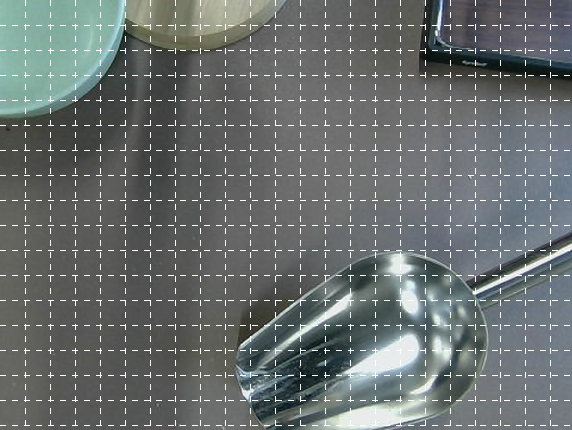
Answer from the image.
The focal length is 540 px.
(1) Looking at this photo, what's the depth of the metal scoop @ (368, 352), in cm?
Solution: 32.0
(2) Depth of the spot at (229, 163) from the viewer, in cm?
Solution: 34.7
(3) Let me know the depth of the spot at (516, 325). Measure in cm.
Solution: 35.0
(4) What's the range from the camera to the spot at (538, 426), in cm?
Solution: 34.5
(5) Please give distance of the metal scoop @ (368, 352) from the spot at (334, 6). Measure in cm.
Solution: 22.3
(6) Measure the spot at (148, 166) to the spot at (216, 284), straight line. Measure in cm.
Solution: 8.7
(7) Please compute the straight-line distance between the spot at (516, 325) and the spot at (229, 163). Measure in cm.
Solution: 21.1
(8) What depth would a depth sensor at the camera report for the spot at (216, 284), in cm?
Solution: 33.9
